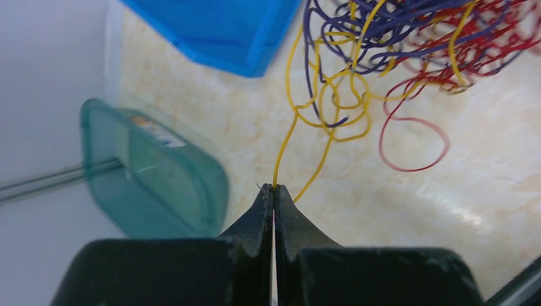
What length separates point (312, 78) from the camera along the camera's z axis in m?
0.339

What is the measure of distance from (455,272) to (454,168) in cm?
29.6

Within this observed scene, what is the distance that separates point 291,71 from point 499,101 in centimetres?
21.9

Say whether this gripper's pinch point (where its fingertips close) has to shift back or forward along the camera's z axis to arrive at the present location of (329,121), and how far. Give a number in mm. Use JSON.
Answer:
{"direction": "forward", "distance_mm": 193}

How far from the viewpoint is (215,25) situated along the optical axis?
1.236ft

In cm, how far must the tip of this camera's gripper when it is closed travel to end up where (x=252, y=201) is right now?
30.8

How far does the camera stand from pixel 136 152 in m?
0.606

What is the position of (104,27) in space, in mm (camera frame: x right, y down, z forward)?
(-343, -254, 549)

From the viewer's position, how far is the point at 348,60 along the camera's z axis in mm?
304

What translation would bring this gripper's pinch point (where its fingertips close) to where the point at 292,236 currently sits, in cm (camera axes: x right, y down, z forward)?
(0.5, 0.4, -7.2)

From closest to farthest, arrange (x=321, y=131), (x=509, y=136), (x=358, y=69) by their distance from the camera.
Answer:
(x=509, y=136) → (x=358, y=69) → (x=321, y=131)

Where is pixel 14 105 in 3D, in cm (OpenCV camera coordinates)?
(-47.6, -8.7, 50.0)

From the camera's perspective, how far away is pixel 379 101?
11.93 inches

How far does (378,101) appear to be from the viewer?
30.5 cm

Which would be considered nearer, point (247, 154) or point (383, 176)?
point (383, 176)

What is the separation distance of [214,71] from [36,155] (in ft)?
1.474

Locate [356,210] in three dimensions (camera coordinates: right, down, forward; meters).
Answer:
(0.104, 0.074, 0.352)

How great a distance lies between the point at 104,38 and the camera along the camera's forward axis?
55.9 centimetres

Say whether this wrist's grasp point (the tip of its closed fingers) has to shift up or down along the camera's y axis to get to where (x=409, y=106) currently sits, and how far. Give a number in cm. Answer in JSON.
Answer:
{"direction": "up", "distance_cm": 6.9}

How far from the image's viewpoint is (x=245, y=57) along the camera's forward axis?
1.103ft

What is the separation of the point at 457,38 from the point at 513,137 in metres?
0.104

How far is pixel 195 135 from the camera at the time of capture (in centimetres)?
48.6

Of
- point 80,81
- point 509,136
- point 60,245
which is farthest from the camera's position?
point 80,81

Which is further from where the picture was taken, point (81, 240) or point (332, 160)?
point (81, 240)

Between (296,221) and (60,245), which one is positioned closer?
(296,221)

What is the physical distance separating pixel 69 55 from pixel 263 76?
420mm

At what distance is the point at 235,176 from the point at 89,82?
0.400 metres
